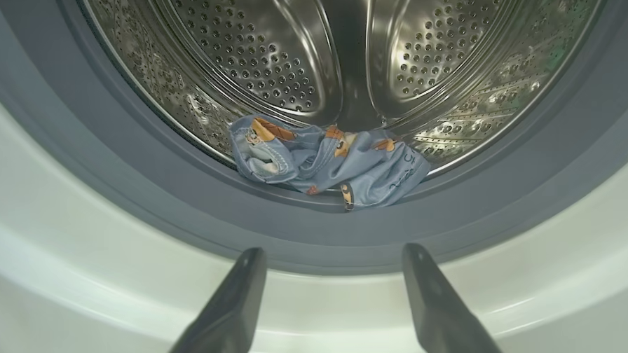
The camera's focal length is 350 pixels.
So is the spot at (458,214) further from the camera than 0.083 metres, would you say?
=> yes
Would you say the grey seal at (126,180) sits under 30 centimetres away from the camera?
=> yes
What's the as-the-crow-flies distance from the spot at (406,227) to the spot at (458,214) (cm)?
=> ~3.0 centimetres
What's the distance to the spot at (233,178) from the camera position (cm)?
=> ~22.3 centimetres
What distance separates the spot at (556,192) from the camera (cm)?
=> ~16.6 centimetres
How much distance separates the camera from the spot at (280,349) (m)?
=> ~0.244 metres
